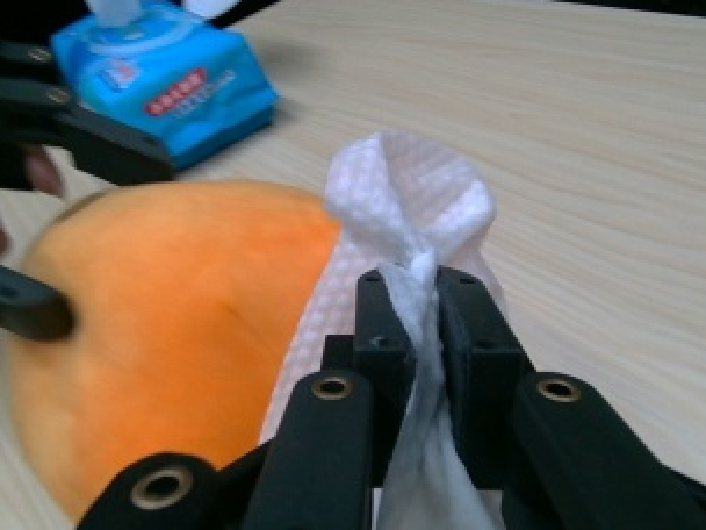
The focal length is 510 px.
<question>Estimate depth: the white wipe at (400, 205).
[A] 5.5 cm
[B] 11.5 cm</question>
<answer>B</answer>
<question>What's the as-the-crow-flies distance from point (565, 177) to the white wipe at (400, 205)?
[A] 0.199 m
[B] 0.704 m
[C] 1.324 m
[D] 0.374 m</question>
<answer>A</answer>
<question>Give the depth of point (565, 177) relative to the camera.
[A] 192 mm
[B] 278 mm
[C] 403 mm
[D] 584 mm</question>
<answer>B</answer>
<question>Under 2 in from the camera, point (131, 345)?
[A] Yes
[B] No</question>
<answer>B</answer>
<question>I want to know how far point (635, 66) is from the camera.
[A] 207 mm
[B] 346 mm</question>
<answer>B</answer>
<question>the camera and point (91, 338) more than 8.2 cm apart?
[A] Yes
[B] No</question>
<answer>A</answer>
